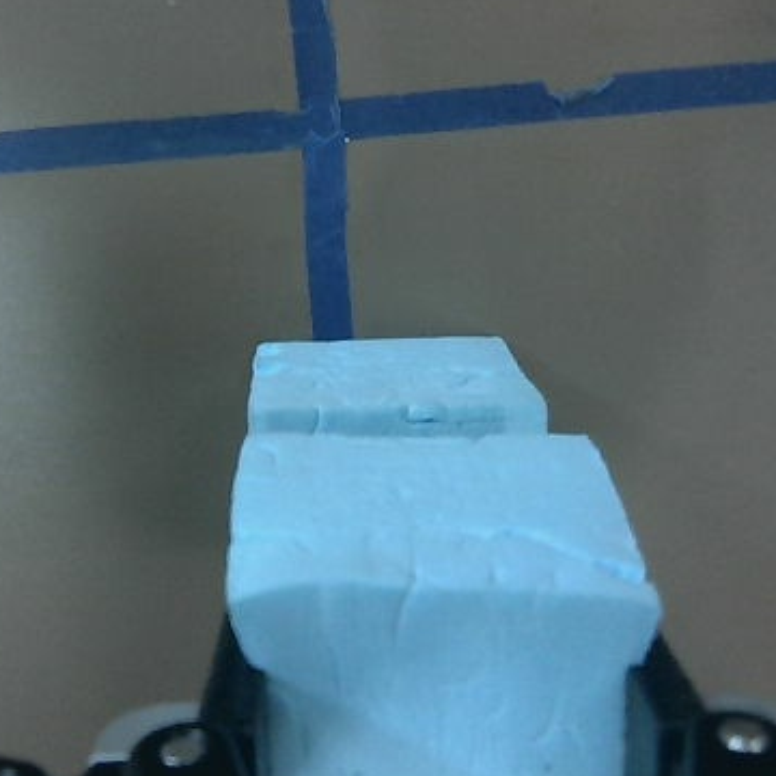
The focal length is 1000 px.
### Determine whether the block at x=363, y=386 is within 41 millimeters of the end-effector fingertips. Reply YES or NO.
NO

